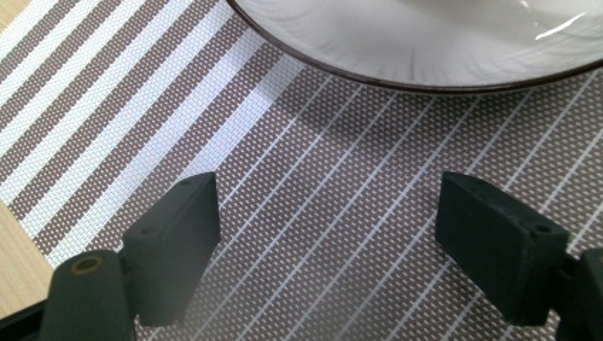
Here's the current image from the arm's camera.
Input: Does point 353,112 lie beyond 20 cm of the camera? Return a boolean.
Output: false
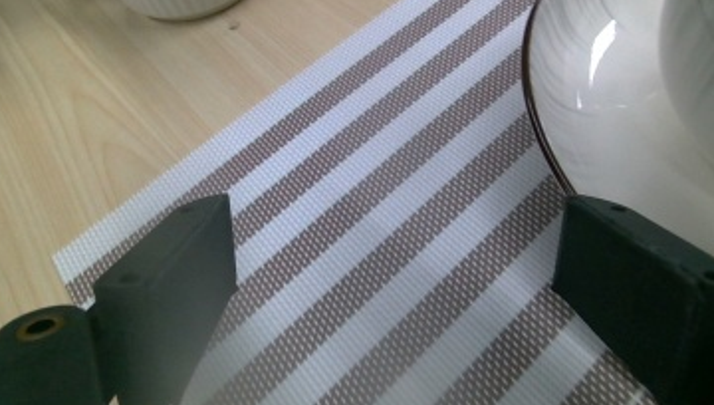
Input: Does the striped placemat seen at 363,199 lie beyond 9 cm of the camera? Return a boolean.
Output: true
